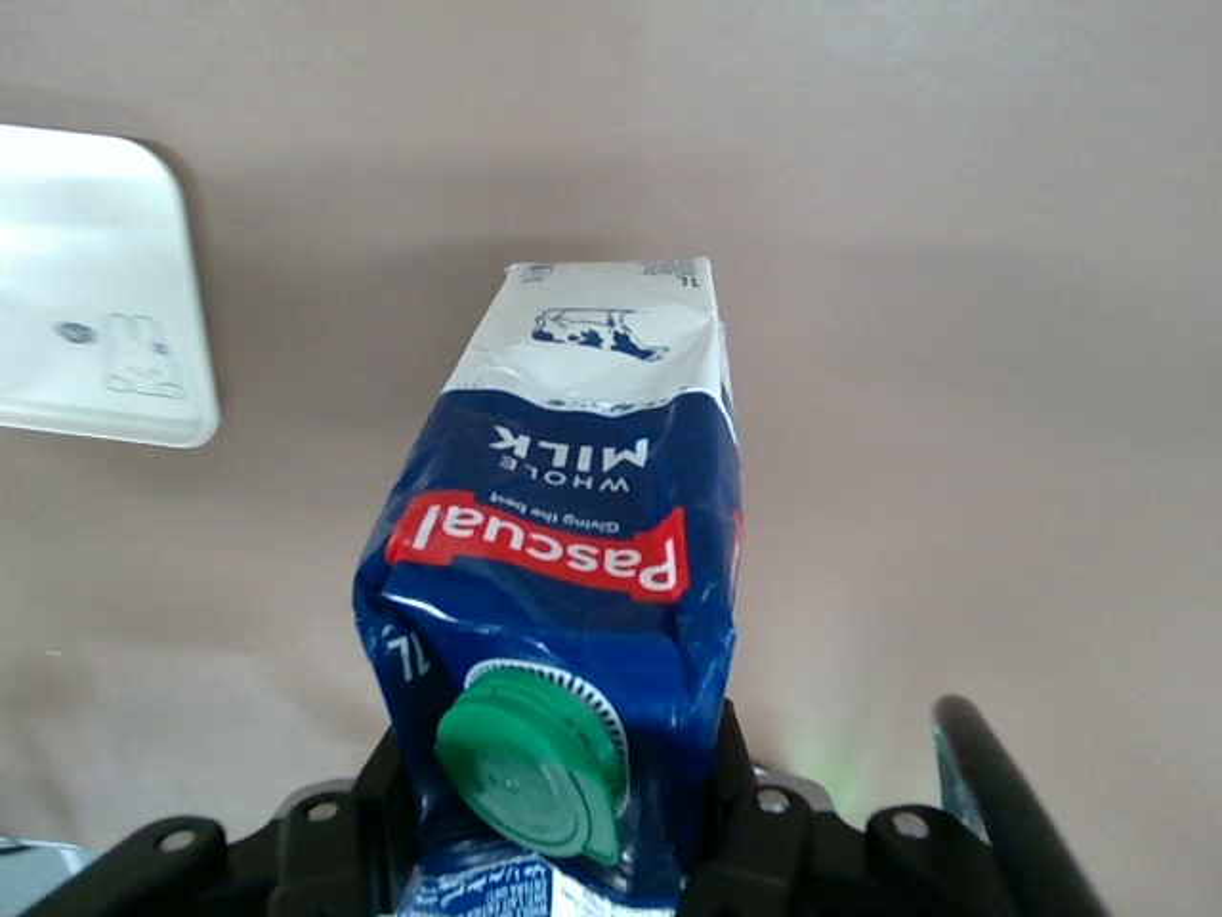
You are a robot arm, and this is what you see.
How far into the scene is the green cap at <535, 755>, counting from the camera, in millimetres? 109
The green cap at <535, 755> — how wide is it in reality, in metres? 0.031
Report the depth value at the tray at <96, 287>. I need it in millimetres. 514
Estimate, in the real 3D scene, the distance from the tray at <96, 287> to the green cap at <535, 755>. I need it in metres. 0.563
